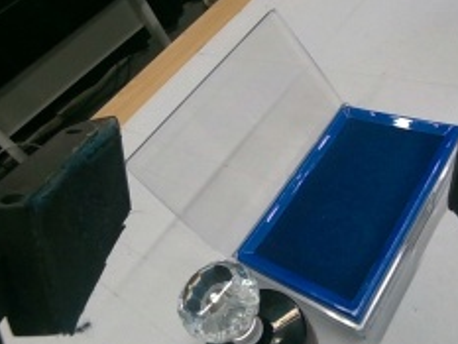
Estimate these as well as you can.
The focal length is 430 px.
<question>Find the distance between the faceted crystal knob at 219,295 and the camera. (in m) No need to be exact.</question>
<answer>0.17 m or so.</answer>
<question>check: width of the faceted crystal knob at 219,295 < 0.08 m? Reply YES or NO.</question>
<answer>YES</answer>
